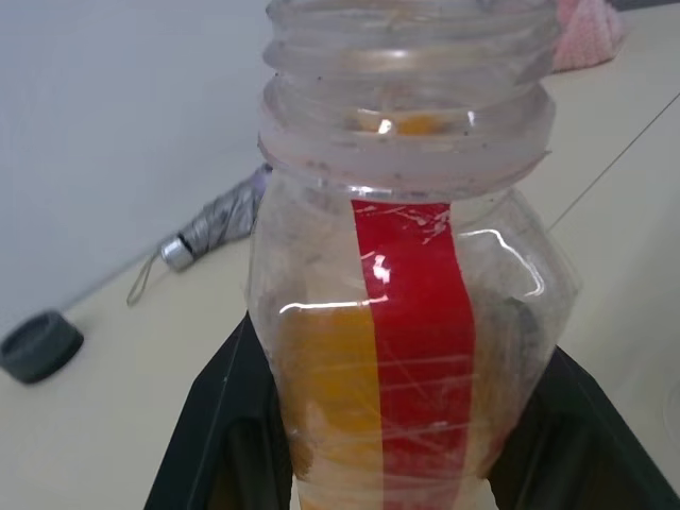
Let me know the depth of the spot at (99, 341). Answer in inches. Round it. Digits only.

16

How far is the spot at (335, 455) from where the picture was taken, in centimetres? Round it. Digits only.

6

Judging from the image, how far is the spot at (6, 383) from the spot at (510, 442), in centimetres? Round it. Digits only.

49

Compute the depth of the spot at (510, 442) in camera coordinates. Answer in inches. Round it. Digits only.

3

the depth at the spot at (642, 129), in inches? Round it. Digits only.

14

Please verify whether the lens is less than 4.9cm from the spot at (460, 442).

No.

